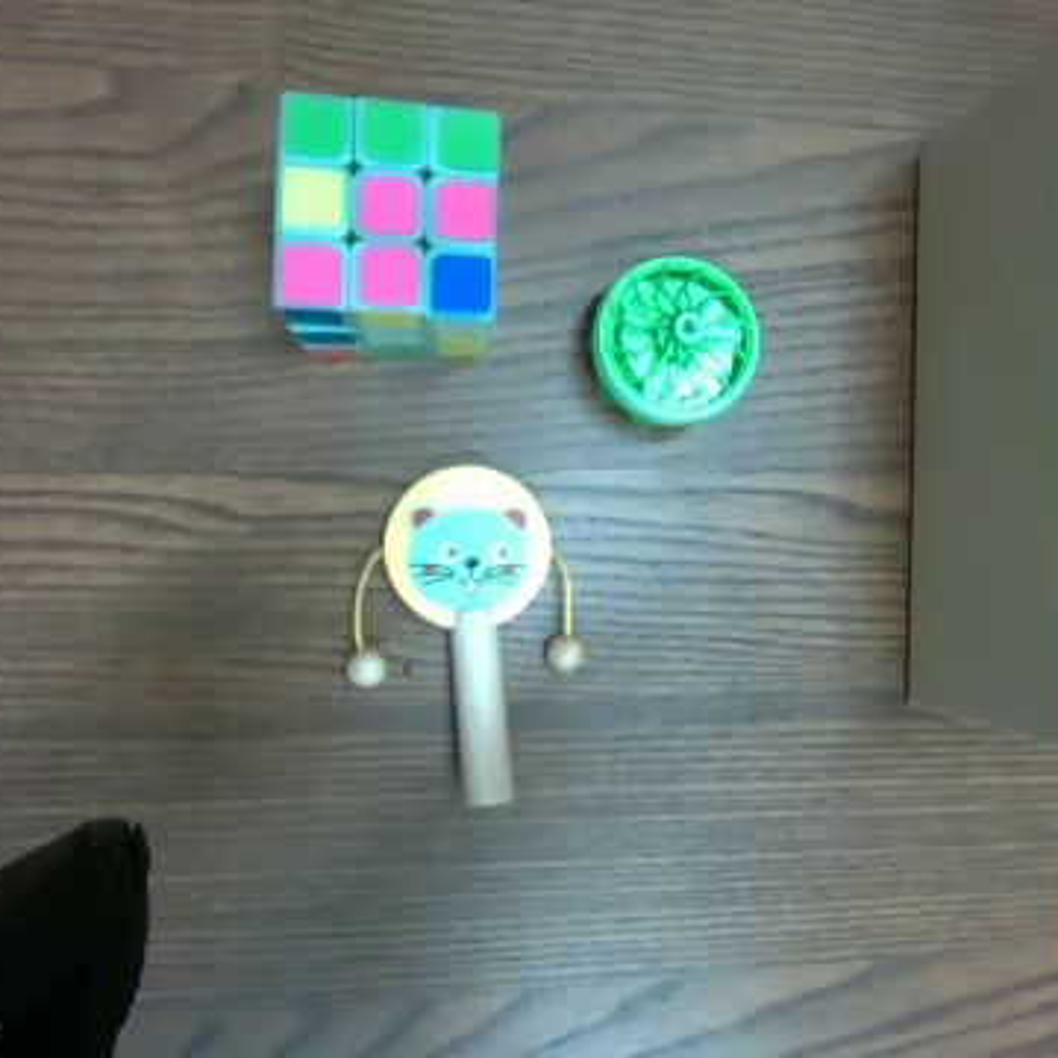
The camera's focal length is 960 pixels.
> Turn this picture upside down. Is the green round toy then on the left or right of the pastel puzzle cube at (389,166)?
left
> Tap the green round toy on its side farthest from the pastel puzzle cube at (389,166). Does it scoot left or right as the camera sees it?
left
